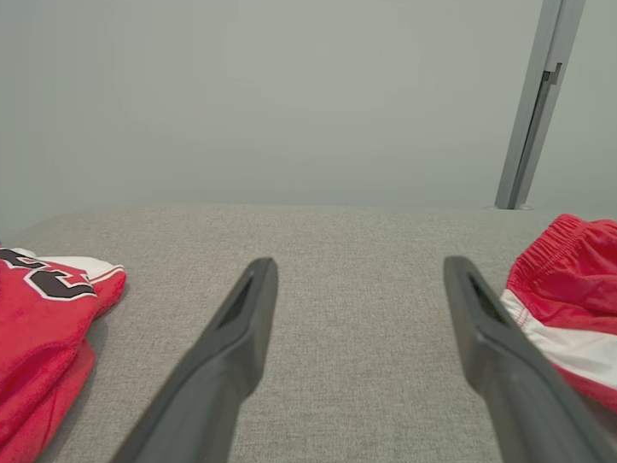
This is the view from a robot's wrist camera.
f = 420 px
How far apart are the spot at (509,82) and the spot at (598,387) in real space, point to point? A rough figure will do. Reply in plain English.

Straight line: 596 millimeters.

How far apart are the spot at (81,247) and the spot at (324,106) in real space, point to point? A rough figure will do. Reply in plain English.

Straight line: 434 millimeters.

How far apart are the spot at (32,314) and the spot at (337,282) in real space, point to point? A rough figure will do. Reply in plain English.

Straight line: 195 millimeters.

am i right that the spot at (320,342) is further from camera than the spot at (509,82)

No

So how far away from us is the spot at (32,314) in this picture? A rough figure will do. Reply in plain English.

Its depth is about 257 millimeters.

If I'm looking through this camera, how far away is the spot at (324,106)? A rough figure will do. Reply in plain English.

About 700 millimeters from the camera.

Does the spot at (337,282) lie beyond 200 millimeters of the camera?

Yes

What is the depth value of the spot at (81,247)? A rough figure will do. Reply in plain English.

The camera is 408 millimeters from the spot at (81,247).

